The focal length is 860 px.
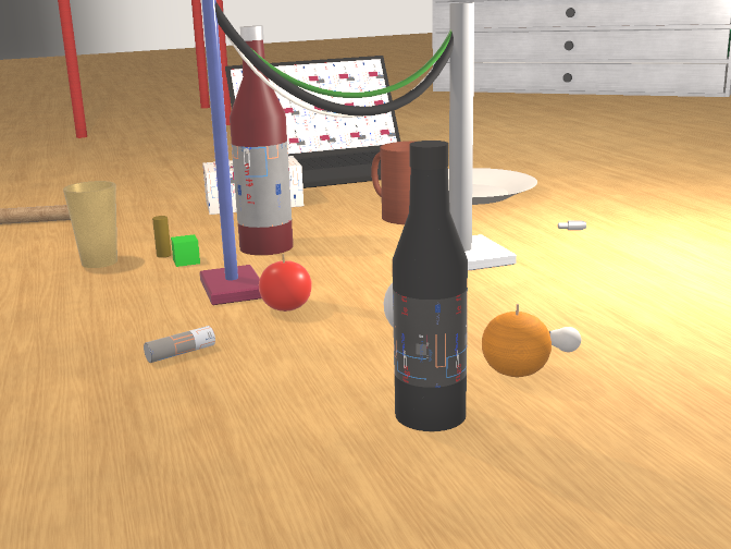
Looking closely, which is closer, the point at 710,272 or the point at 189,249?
the point at 710,272

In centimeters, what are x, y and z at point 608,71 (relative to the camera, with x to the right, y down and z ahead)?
(71.2, -59.5, 256.4)

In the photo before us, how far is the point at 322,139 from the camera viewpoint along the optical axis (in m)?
1.798

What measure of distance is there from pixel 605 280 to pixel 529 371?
309 millimetres

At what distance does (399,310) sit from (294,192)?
2.512 feet

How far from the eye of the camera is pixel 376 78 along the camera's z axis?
1863 millimetres

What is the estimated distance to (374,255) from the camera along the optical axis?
1.166m

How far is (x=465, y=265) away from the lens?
0.680 m

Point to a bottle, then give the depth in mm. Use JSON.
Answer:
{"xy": [260, 161], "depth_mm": 1140}

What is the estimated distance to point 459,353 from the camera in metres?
0.697

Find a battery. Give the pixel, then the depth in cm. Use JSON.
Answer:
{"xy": [178, 343], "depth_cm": 85.7}

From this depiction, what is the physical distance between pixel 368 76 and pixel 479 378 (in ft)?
3.881

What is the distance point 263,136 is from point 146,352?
0.389 meters

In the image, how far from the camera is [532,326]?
0.778m

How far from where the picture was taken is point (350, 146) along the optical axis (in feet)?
5.945

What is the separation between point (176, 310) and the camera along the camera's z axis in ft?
3.239

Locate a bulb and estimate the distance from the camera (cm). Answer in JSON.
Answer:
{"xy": [566, 339], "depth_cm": 83.8}

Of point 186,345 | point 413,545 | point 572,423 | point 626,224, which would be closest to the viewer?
point 413,545

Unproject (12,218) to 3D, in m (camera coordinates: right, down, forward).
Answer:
(-0.571, -0.091, 1.372)

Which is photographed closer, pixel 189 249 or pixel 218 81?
pixel 218 81
